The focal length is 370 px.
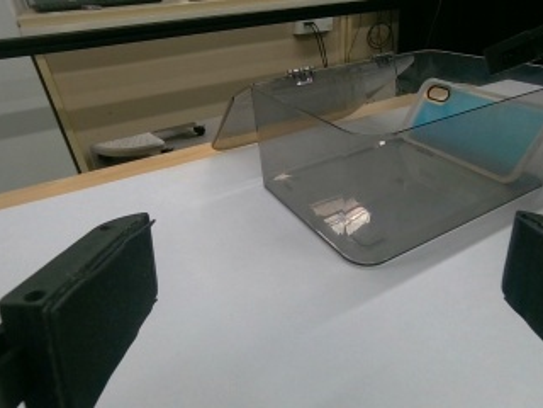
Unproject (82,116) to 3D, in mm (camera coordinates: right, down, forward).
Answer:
(-645, -299, 1287)

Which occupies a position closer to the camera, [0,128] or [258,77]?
[0,128]

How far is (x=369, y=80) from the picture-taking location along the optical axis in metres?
0.387

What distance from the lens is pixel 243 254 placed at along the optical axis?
28.0 centimetres

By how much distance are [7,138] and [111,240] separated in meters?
1.373

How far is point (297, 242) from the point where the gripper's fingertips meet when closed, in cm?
17.4

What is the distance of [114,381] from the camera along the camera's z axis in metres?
0.198

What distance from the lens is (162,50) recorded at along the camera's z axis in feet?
4.262

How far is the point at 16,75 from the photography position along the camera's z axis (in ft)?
3.710

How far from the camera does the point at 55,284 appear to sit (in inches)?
2.54

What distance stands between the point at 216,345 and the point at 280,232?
0.113 m

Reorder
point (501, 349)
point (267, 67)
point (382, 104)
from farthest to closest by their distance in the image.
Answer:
point (267, 67) → point (382, 104) → point (501, 349)

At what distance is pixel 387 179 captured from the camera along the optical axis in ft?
0.717

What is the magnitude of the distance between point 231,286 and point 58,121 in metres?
1.239

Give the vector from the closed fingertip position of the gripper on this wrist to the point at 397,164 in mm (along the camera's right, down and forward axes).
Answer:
(60, -31, 103)

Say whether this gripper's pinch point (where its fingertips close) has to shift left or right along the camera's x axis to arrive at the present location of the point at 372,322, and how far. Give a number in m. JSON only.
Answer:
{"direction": "right", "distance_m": 0.044}

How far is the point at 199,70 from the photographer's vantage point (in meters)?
1.392

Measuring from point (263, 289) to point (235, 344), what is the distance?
0.044 meters

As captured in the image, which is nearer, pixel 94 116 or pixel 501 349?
pixel 501 349

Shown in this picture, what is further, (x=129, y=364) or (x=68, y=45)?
(x=68, y=45)

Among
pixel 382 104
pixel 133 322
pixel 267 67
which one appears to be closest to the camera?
pixel 133 322

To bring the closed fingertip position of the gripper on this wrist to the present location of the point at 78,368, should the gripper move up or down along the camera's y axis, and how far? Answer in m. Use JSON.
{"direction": "down", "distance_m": 0.022}

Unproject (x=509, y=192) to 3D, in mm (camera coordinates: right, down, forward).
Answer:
(199, -9, 296)

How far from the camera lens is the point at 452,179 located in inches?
9.75

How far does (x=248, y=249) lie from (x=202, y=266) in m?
0.036

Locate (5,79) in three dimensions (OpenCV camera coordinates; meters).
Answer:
(-0.785, -0.370, 1.122)

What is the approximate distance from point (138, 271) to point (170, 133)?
213.5 centimetres
